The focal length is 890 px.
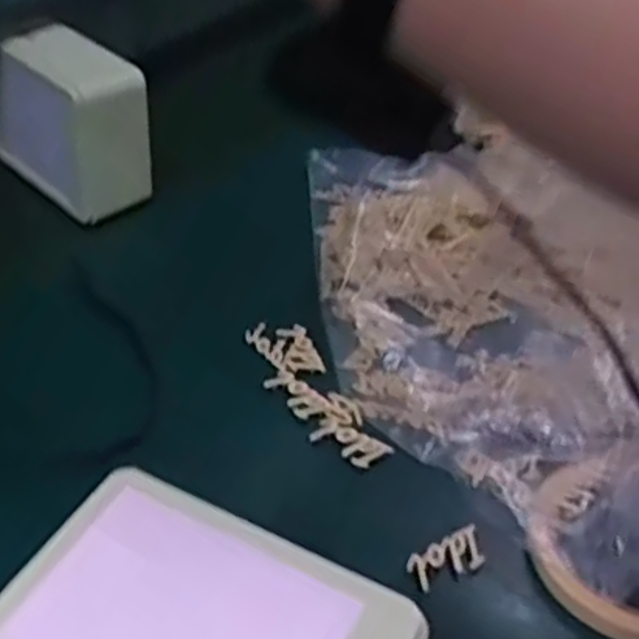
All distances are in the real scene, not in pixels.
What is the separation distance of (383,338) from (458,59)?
0.175 meters

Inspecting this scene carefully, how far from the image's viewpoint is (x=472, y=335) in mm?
514

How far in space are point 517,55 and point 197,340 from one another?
237 mm

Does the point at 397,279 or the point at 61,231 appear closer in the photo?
the point at 397,279

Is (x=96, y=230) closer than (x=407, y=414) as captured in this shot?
No

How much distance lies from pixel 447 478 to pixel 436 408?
1.74 inches

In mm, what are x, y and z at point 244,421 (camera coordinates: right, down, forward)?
(-39, 53, 464)

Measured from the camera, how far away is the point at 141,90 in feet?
1.909

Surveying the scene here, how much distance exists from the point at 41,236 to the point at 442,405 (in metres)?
0.301

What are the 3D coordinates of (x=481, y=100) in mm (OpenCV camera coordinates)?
(72, -98, 397)

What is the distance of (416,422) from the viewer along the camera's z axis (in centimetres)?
46.2

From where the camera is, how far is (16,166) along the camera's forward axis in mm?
654

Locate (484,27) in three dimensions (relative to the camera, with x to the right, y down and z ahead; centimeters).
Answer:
(6.5, -11.6, 35.1)

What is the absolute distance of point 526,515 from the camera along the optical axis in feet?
1.317

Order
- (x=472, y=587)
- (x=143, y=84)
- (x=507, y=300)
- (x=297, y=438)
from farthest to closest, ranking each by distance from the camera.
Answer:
(x=143, y=84) > (x=507, y=300) > (x=297, y=438) > (x=472, y=587)

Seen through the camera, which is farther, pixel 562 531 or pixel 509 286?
pixel 509 286

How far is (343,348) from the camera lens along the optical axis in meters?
0.505

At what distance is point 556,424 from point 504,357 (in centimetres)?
6.9

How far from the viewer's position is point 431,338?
507 mm

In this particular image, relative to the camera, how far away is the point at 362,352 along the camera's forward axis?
0.502 m

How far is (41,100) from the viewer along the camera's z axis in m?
0.598

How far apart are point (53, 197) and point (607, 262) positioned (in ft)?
1.245

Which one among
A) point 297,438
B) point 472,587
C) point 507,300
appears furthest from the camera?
point 507,300
